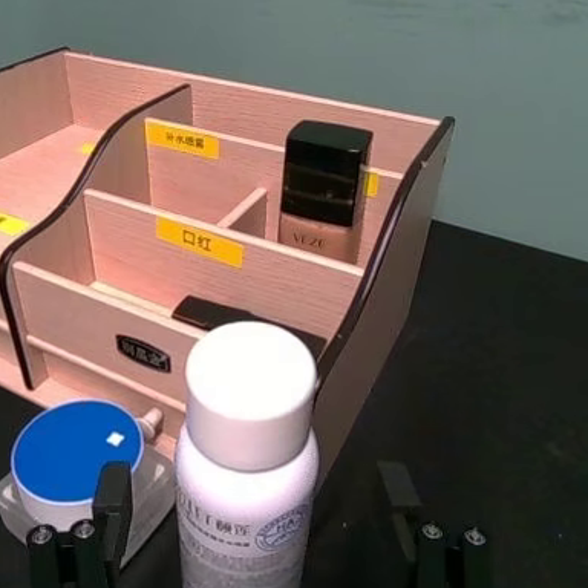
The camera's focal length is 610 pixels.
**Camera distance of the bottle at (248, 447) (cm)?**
15.2 cm

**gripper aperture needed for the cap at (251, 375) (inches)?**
1.2 in

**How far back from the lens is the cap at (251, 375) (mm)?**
155 mm

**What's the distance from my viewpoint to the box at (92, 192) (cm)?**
32.6 cm

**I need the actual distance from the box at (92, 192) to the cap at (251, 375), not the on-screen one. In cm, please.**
20.2 cm

